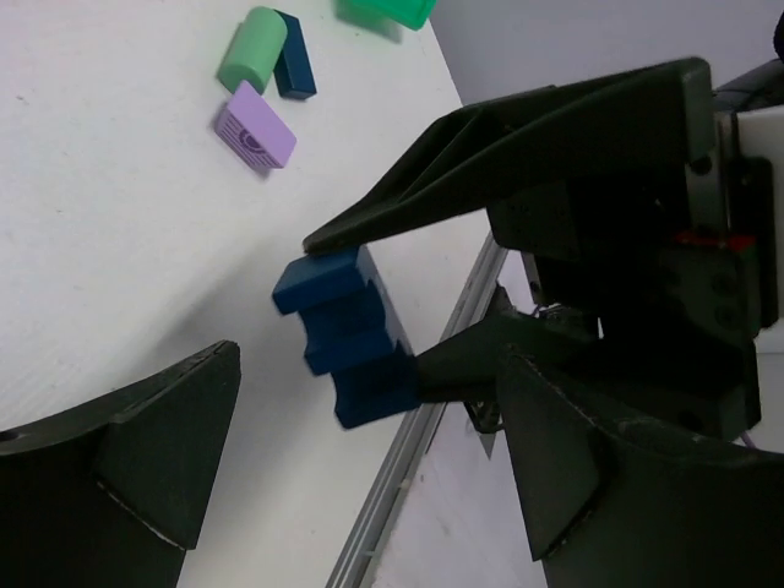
Is the gripper opening of 20 mm too narrow to fit around the lilac block at (255, 132)?
A. No
B. Yes
B.
Which horizontal direction must the lilac block at (255, 132) itself travel to be centred in the picture?
A. right
B. left
A.
The lilac block at (255, 132) needs to end up where the mint green cylinder at (251, 47) is; how far left/right, up/down and forward/back should it go by the camera's axes?
A. 5 mm left, 60 mm down and 8 mm forward
B. 5 mm left, 60 mm up and 8 mm forward
B.
